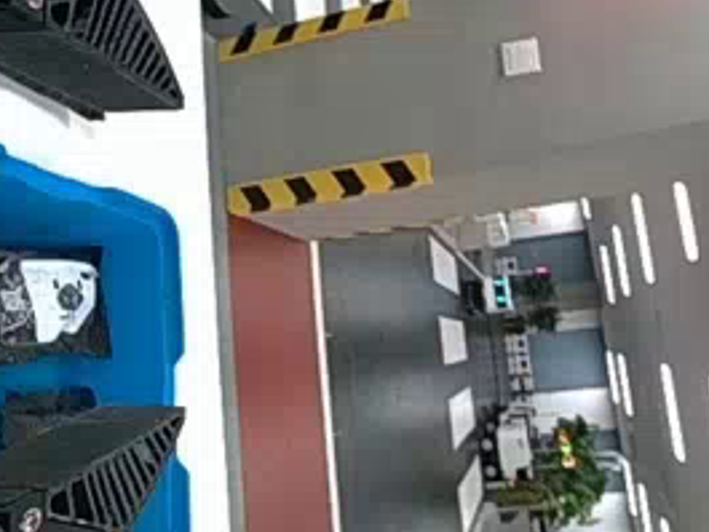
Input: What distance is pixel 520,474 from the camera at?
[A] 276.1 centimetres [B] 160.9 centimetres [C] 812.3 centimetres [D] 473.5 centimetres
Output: C
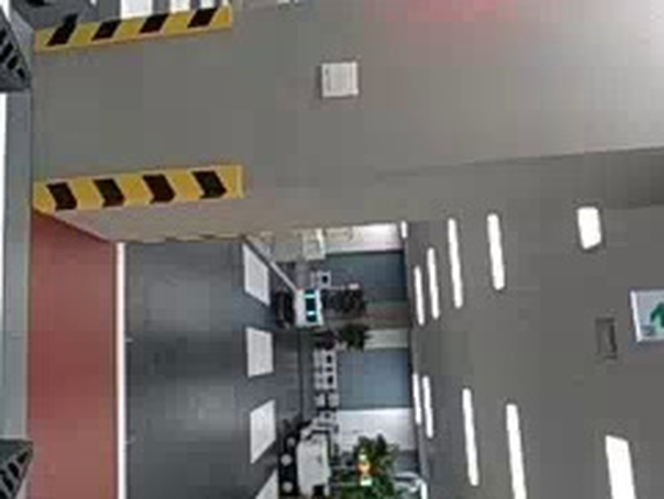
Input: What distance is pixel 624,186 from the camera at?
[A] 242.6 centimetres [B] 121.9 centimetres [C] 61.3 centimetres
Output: A
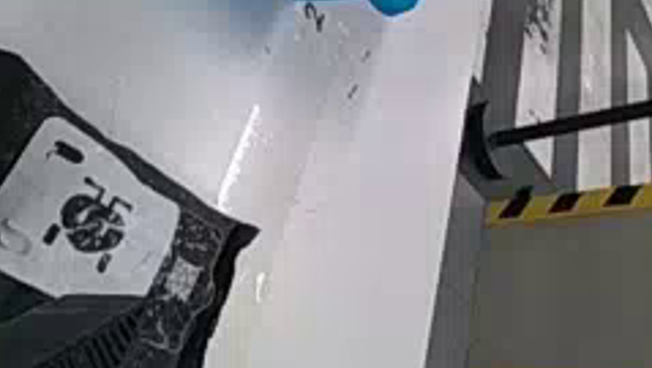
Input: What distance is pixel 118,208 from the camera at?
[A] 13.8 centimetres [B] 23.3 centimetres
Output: B
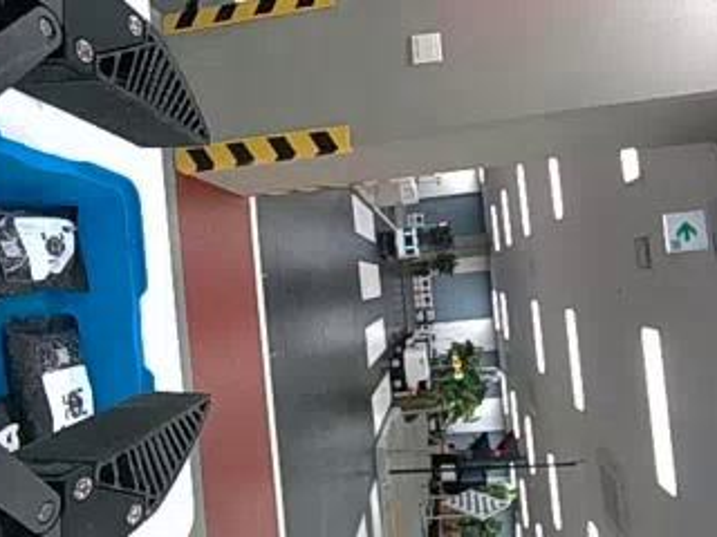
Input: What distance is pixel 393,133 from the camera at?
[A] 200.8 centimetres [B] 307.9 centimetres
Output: A
